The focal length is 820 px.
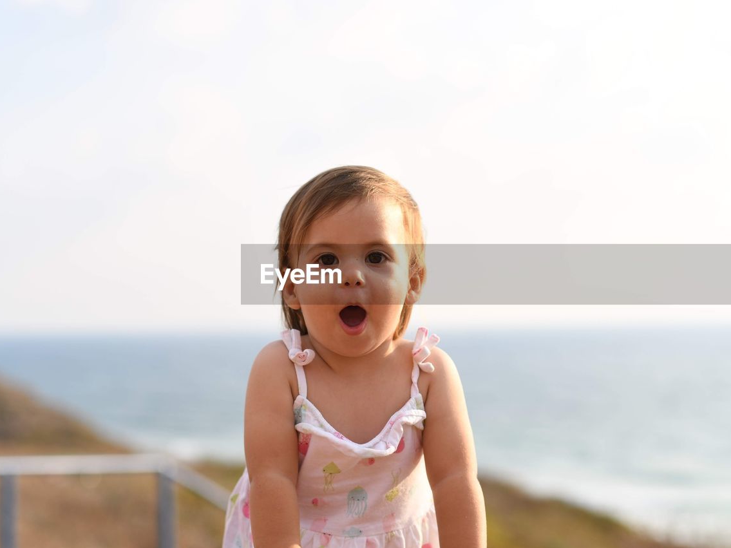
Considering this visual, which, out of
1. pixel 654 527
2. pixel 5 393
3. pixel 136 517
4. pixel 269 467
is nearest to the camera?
pixel 269 467

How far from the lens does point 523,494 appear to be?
75.1 ft

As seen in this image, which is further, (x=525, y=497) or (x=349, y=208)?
(x=525, y=497)

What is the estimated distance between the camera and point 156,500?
18.5 feet

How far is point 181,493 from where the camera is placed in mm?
6170

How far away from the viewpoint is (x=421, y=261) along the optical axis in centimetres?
192

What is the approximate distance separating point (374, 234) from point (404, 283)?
0.46ft

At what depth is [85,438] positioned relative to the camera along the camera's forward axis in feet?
79.4

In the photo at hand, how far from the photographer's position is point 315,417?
1695mm

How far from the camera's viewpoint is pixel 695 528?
21.5 meters

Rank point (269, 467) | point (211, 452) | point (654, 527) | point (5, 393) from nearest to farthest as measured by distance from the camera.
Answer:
1. point (269, 467)
2. point (654, 527)
3. point (5, 393)
4. point (211, 452)

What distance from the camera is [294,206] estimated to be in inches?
72.6

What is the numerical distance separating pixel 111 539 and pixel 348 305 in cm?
680

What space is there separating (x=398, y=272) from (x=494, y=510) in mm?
20361

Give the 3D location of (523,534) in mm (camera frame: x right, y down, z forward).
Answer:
(3512, 5769, 18114)

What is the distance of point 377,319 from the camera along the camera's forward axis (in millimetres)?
1716

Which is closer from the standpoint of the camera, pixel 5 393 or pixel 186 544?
pixel 186 544

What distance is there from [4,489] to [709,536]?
52.7 ft

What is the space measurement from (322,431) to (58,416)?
2637 cm

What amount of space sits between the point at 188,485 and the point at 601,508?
2648 centimetres

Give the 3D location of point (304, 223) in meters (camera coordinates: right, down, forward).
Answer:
(-0.13, -0.11, 1.77)

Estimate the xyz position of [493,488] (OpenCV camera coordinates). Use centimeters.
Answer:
(350, 590, 2246)
